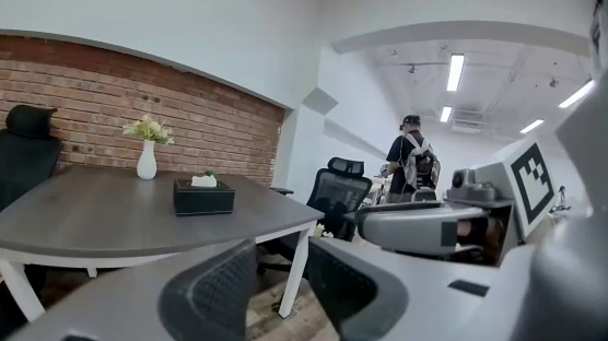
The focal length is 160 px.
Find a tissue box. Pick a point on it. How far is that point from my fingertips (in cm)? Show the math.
Where the fingertips would meet: at (293, 236), depth ≈ 11.0 cm
Tissue box: at (205, 198), depth ≈ 53.0 cm
Ahead = object depth - fingertip depth = 53.0 - 11.0 = 42.0 cm
Right of the fingertips ≈ -27.5 cm
Down from the fingertips ≈ 7.7 cm
Distance = √(ahead² + right² + down²) = √(42.0² + (-27.5)² + 7.7²) = 50.8 cm
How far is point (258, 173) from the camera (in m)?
1.491
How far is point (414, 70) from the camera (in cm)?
246.2
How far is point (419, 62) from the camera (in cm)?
230.4
